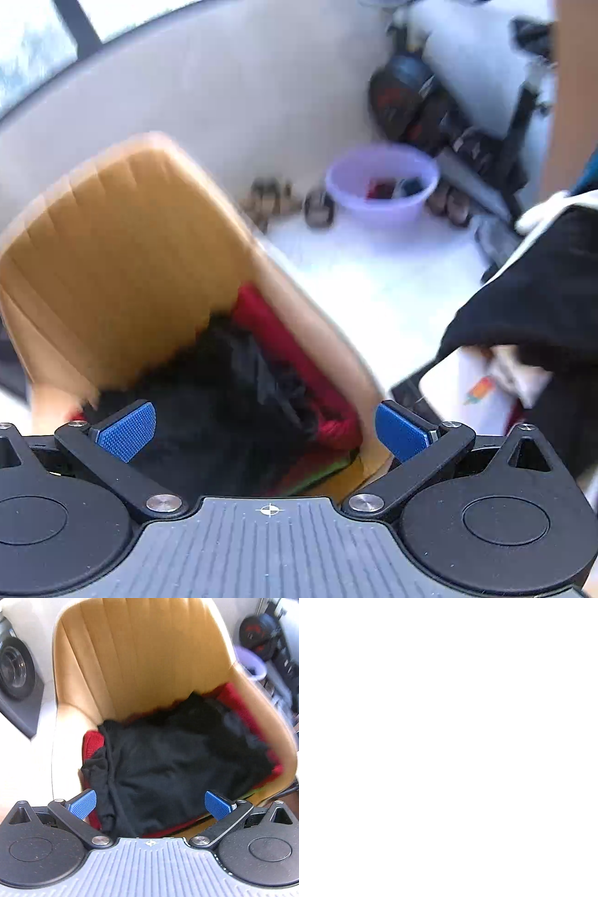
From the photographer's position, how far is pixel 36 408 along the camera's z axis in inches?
16.78

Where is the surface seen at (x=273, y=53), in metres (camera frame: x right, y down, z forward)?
(-0.081, -1.088, 1.253)

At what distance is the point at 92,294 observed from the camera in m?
0.488

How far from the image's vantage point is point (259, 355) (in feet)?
1.436

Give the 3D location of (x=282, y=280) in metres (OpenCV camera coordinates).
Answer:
(-0.022, -0.026, 0.479)

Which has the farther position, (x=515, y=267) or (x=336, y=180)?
(x=336, y=180)

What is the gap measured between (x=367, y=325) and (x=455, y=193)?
2.251 feet

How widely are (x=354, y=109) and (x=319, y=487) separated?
5.552ft

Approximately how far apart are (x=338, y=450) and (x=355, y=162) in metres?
1.348

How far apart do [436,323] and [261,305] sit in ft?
2.517

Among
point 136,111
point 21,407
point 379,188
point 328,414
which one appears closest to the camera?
point 328,414

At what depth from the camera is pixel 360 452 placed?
40.0 cm

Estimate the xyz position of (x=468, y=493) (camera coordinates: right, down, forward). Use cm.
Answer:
(3.5, 3.7, 5.5)

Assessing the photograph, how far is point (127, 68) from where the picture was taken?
1056 mm

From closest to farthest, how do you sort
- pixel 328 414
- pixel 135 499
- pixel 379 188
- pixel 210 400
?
1. pixel 135 499
2. pixel 328 414
3. pixel 210 400
4. pixel 379 188

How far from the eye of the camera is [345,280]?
1258mm

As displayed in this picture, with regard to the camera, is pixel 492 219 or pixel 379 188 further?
pixel 379 188

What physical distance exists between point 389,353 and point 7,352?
140.2 centimetres

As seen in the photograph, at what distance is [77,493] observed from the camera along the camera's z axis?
1.89 inches

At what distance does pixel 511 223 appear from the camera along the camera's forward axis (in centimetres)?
113.5

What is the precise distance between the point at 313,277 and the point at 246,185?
68.6cm

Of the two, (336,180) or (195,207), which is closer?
(195,207)

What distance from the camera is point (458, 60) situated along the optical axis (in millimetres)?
1082
